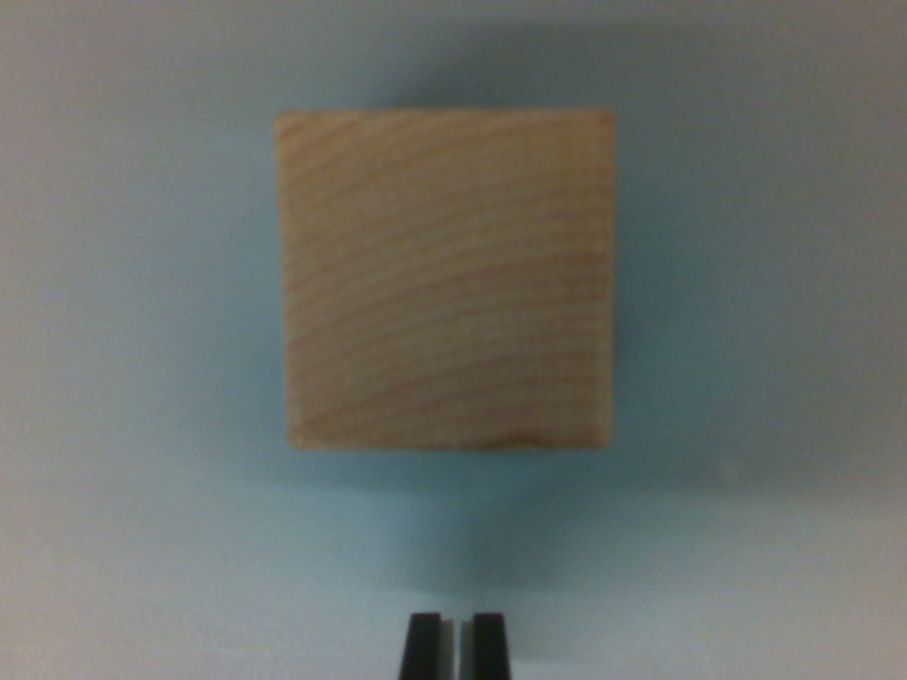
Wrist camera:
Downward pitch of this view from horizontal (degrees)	84
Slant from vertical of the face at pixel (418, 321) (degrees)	89
